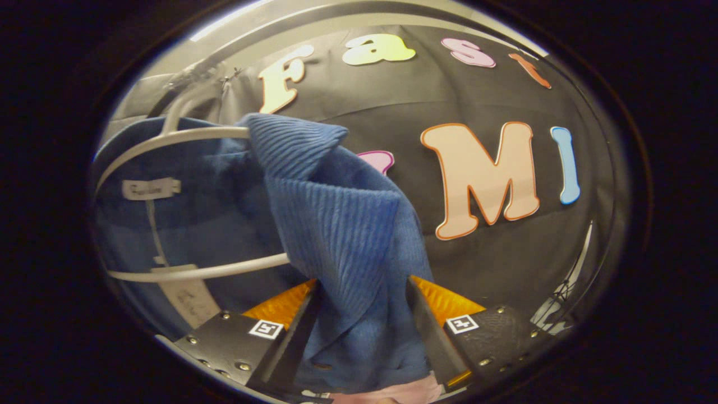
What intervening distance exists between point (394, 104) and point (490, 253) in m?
0.51

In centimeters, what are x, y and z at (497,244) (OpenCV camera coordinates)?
(36.5, 11.8, 36.8)

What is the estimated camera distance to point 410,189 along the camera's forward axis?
1.306ft

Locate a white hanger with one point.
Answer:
[186, 136]

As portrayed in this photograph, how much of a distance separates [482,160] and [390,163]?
0.23 metres

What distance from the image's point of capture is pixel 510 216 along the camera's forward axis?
0.35 metres

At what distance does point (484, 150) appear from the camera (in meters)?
0.33

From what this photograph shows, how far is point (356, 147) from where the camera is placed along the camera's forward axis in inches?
16.09

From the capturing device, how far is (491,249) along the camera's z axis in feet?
1.22

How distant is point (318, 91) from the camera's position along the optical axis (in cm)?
40.6

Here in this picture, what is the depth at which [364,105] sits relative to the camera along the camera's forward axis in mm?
386

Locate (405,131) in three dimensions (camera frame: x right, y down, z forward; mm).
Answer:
(102, -197, 375)

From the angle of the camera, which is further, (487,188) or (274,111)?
(274,111)

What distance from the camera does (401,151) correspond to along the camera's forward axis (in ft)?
1.27

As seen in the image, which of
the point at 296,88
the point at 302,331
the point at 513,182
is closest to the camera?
the point at 302,331

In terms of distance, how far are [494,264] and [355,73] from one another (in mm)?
733

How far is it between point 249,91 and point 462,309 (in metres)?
0.70

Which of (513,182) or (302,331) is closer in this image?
(302,331)
